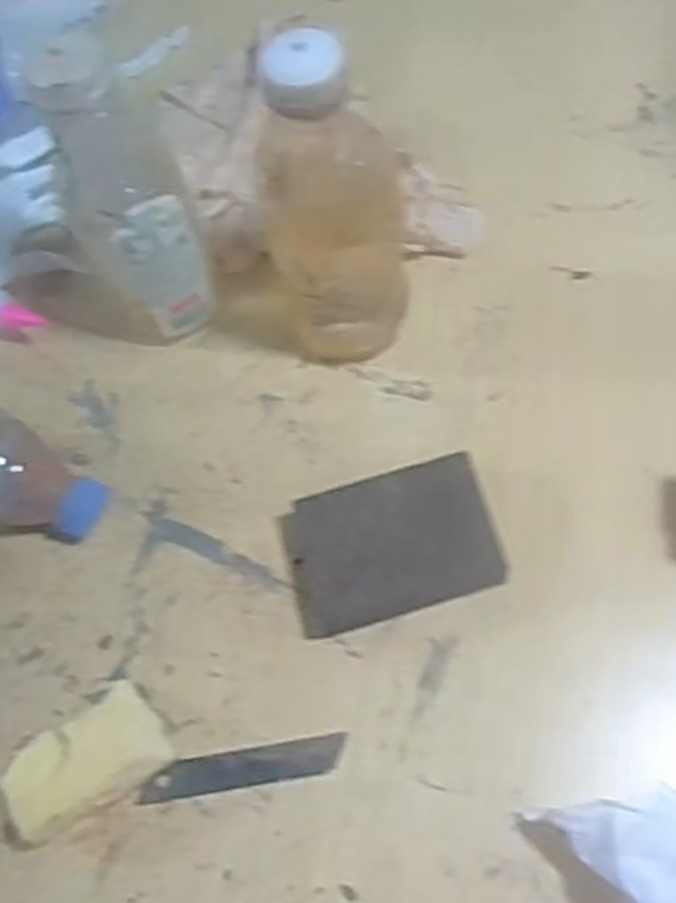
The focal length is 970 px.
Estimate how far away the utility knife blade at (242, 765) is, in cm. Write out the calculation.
Edges: (142, 787), (342, 752)
Real span ≈ 9.8 cm
Span in pixels = √((342 - 142)² + (787 - 752)²) = 203 px
Distance from the camera = focal length × real span / span in pixels = 970 × 9.8 / 203 = 46.8 cm
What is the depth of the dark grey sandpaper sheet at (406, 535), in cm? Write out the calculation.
Edges: (290, 578), (492, 519)
Real span ≈ 11.0 cm
Span in pixels = √((492 - 290)² + (578 - 519)²) = 210 px
Distance from the camera = focal length × real span / span in pixels = 970 × 11.0 / 210 = 50.8 cm
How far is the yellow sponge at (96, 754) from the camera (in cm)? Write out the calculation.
Edges: (4, 822), (159, 716)
Real span ≈ 8.9 cm
Span in pixels = √((159 - 4)² + (822 - 716)²) = 188 px
Distance from the camera = focal length × real span / span in pixels = 970 × 8.9 / 188 = 45.9 cm
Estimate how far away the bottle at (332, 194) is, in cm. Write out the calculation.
Edges: (328, 30), (336, 364)
Real span ≈ 17.4 cm
Span in pixels = √((336 - 328)² + (364 - 30)²) = 334 px
Distance from the camera = focal length × real span / span in pixels = 970 × 17.4 / 334 = 50.5 cm
